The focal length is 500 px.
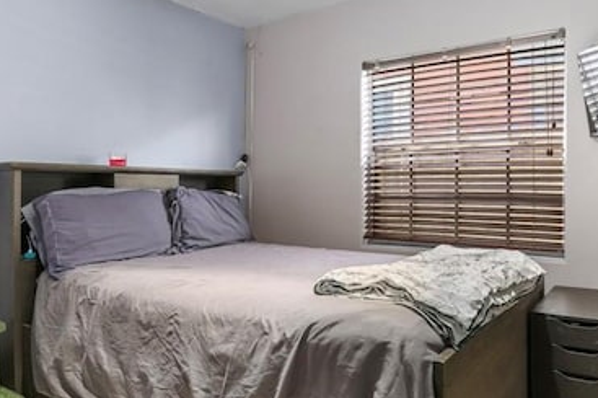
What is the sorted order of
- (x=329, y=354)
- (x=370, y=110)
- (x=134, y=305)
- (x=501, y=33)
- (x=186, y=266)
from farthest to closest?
(x=370, y=110) → (x=501, y=33) → (x=186, y=266) → (x=134, y=305) → (x=329, y=354)

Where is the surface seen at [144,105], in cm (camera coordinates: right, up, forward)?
(-100, 61, 325)

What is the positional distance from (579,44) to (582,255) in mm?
1099

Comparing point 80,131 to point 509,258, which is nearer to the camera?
point 509,258

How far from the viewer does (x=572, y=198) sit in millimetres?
2618

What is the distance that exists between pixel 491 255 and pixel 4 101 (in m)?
2.49

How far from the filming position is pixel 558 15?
2.62 metres

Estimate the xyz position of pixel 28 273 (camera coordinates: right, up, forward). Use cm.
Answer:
(-128, -35, 243)

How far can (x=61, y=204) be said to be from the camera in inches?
95.0

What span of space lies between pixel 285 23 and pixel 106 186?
1.81 metres

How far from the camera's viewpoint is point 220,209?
324 cm

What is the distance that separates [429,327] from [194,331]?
793 millimetres

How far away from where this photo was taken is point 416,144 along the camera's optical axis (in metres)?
3.20

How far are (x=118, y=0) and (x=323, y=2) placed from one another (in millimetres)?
1347

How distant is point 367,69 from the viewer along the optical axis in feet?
11.0

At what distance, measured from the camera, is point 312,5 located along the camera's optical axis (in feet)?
11.5

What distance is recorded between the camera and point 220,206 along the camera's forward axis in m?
3.26

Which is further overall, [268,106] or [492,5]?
[268,106]

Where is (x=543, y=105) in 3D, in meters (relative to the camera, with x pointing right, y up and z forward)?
(1.35, 0.52, 2.73)

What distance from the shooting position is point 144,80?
10.6 feet

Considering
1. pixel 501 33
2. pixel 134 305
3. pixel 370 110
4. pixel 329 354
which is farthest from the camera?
pixel 370 110

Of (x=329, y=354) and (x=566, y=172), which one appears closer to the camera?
(x=329, y=354)

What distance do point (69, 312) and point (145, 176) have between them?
3.62ft
